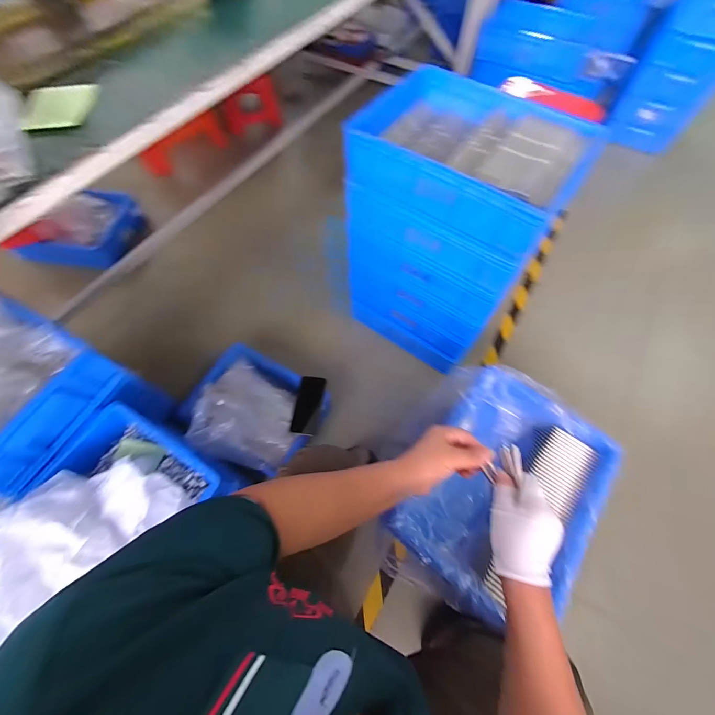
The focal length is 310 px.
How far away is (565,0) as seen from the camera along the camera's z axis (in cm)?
137.6

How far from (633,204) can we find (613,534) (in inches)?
58.21

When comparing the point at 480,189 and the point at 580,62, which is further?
the point at 580,62

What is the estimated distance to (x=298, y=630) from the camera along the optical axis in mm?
221

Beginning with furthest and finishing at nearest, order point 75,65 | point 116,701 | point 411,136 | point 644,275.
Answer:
point 644,275
point 411,136
point 75,65
point 116,701

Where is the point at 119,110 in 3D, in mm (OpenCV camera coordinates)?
(-440, -456, 581)

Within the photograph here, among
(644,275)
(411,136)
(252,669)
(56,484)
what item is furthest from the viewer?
(644,275)

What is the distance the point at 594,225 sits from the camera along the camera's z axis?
1.681m

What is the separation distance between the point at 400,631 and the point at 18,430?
2.897ft

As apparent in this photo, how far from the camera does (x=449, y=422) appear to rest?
68.3 cm

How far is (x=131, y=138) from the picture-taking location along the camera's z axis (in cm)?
37.4

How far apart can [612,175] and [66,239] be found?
2357 millimetres

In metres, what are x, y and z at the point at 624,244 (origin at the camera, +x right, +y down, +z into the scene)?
(1.326, -0.564, 1.566)

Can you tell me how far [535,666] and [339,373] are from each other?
0.755 m

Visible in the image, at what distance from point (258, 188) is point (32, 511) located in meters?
1.583

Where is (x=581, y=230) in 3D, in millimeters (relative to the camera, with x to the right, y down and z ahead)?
(1224, -695, 1718)

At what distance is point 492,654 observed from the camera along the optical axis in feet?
1.361

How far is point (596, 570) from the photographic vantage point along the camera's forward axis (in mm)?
1099

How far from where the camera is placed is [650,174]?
1428 millimetres

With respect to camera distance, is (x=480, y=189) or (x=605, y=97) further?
(x=605, y=97)

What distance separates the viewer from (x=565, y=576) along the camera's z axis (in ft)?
1.751

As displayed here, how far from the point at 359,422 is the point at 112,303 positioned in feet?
3.261

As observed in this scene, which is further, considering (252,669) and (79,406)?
(79,406)
